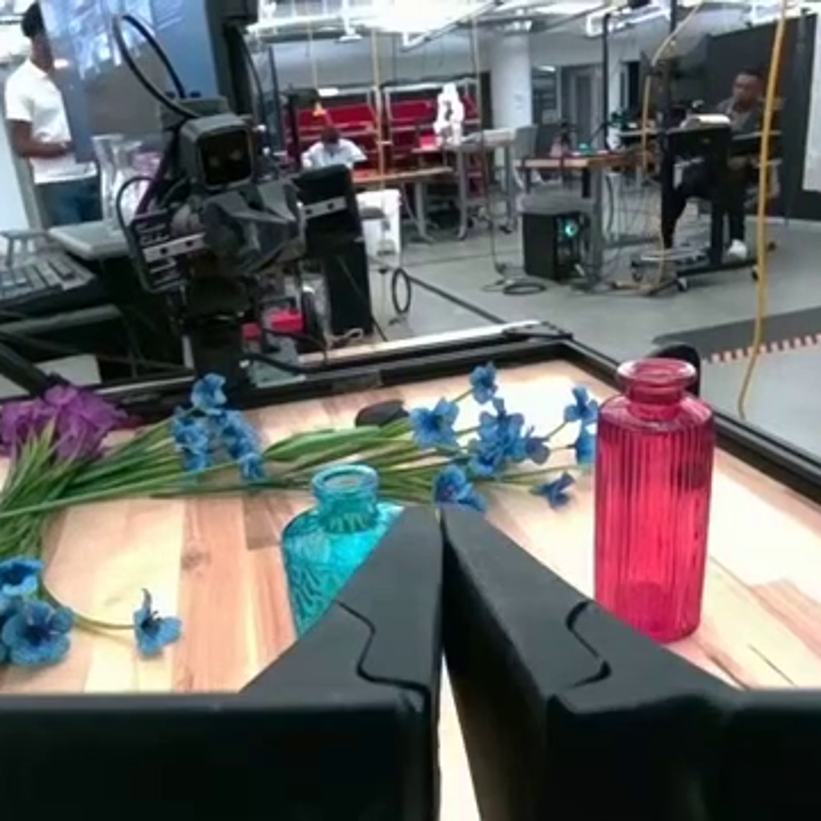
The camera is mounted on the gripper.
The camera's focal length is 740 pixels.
**sideways move needed to align with the blue vase at (336, 532) in mm?**
left by 24

**If you want to line up with the red vase at (655, 432), is it a left or a right move?**
right

**fingertips to the red vase at (655, 432), forward component along the tool axis only in mm? Number only.**
211

**What's the approach-axis offset to the blue vase at (336, 532) from the fingertips in mm? Number only.**
174

